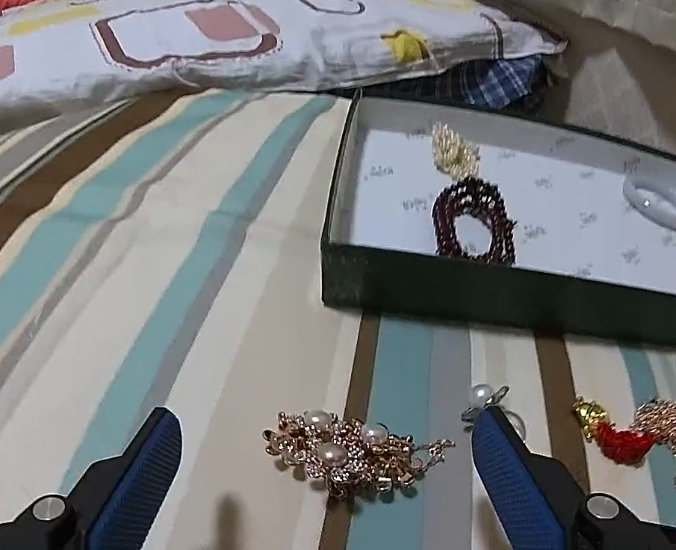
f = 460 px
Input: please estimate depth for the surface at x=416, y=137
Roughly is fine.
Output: 0.36 meters
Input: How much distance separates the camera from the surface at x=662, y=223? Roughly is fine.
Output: 0.29 meters
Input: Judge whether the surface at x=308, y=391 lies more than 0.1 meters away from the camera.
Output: yes
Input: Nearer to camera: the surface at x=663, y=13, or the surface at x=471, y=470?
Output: the surface at x=471, y=470
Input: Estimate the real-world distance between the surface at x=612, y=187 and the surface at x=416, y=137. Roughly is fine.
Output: 0.17 meters
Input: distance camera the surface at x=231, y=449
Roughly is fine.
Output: 0.15 meters
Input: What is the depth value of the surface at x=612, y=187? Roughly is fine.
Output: 0.33 meters
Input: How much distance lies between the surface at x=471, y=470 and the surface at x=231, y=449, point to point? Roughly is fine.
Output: 0.09 meters
